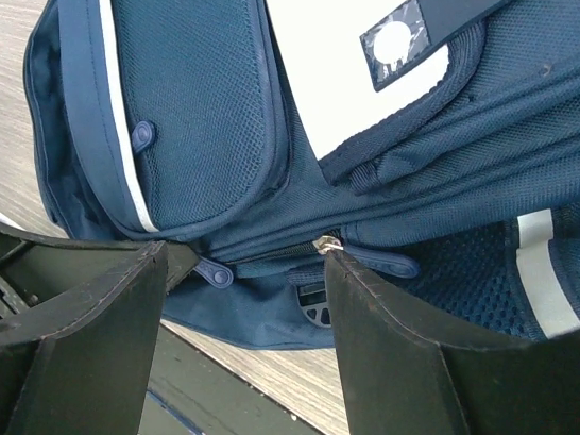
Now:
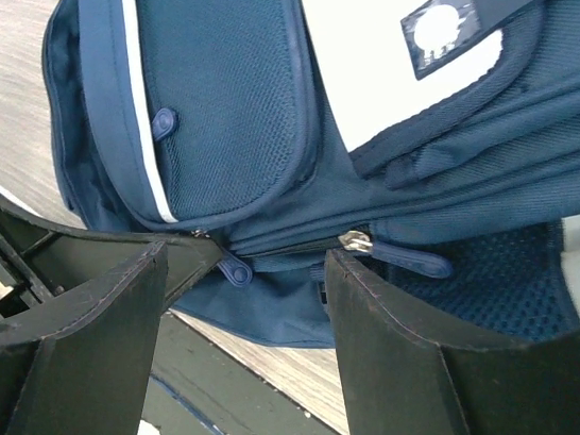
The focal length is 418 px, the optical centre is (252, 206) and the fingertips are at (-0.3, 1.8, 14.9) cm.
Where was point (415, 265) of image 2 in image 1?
[385, 266]
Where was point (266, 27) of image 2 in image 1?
[235, 42]
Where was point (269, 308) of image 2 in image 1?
[250, 313]
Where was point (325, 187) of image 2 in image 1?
[297, 194]
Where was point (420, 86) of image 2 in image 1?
[378, 97]
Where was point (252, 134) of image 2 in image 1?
[225, 145]
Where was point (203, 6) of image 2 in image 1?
[177, 23]
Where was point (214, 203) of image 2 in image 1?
[192, 212]
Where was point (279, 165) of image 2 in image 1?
[250, 174]
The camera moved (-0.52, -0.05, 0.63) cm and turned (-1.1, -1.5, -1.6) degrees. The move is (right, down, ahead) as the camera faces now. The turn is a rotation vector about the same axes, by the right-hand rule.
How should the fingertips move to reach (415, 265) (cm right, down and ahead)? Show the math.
Same point in image 1: (385, 266)
Lens distortion: small
Corrected for the turn = (385, 266) rotated by (1.1, 1.5, 1.6) degrees = (395, 262)
Shift in x = 395 − 415 = -20 px
Pixels from centre = 395 − 252 = 143 px
Depth = (focal length × move right − pixels from centre × move ahead) / shift = (418 × (-0.52) − 143 × 0.63) / (-20) = (-217.36 − 90.09) / (-20) = -307.45 / (-20) = 15.4 cm
Right of the camera = (x − centre x) × depth / focal length = (415 − 252) × 15.4 / 418 = 6.0 cm
Down from the camera = (y − centre y) × depth / focal length = (265 − 206) × 15.4 / 418 = 2.2 cm
From the fingertips = (right, down, depth) − fingertips = (6.0, 2.2, 15.4) − (-0.3, 1.8, 14.9) = (6.3, 0.4, 0.5) cm
Between the fingers? no
